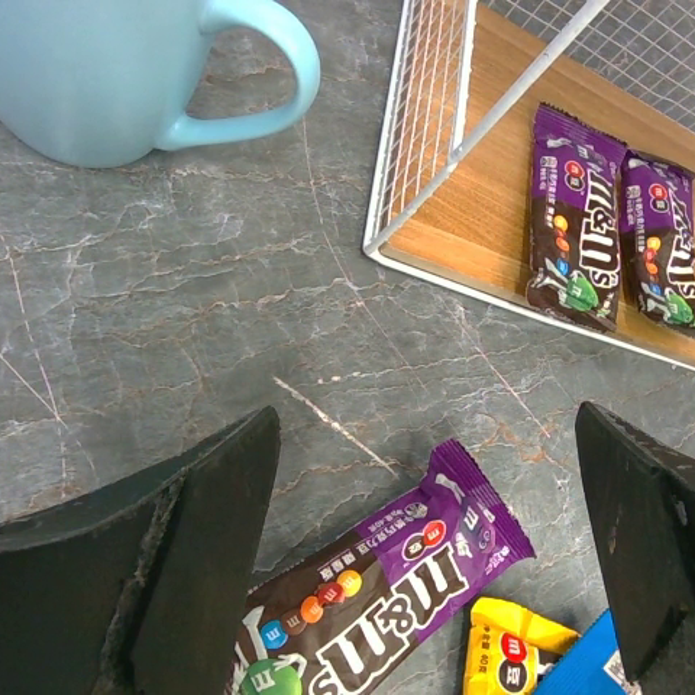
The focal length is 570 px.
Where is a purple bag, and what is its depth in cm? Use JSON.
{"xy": [332, 623], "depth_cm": 19.8}
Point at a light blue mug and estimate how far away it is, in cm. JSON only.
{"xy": [91, 78], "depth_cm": 16.7}
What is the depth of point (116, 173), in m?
0.225
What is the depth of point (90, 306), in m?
0.207
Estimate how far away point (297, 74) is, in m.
0.174
